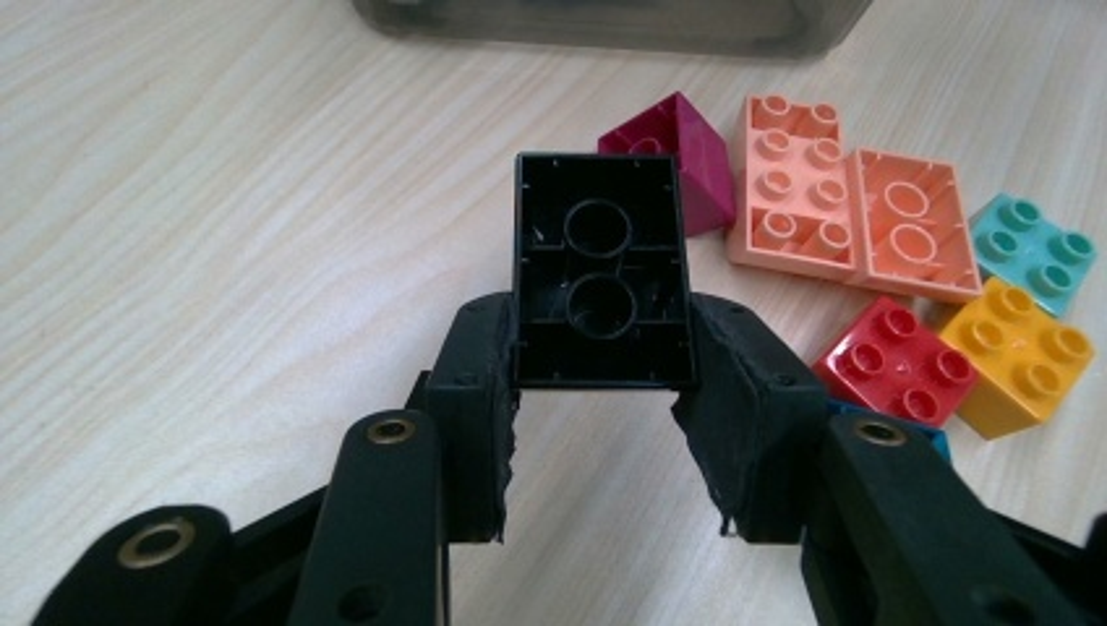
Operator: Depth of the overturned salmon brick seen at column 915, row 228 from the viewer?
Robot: Approx. 165 millimetres.
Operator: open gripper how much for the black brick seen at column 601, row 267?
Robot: Approx. 31 millimetres.
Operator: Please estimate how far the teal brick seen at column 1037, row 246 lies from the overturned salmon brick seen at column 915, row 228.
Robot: Approx. 40 millimetres.
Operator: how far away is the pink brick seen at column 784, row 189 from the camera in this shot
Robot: Approx. 167 millimetres.
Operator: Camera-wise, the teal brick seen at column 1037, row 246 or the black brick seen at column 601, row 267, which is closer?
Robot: The black brick.
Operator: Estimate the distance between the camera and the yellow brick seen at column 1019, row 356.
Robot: Approx. 152 millimetres.
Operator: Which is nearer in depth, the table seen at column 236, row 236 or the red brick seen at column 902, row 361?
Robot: The red brick.
